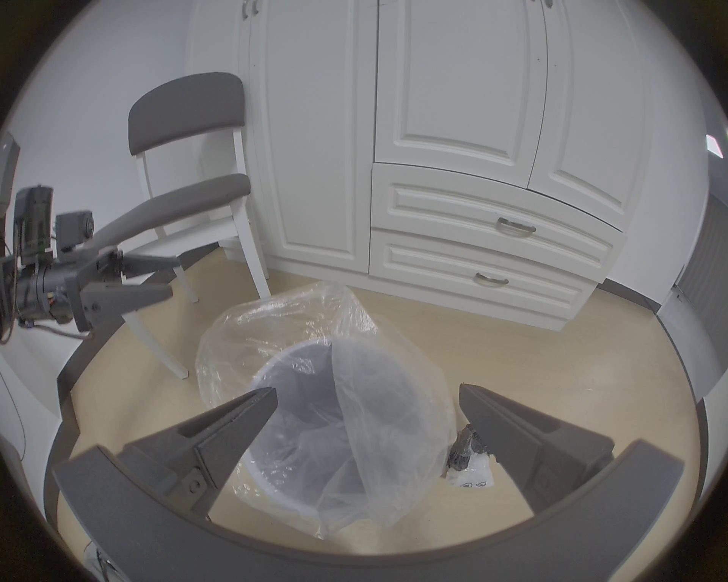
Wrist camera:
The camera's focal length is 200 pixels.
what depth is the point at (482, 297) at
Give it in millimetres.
597 mm
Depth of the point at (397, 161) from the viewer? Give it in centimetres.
43.7 cm
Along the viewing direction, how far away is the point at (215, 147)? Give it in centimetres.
51.7 cm
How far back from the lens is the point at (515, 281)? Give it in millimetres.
520 mm
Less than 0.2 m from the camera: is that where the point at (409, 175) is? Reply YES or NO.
NO
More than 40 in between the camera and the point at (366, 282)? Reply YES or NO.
NO
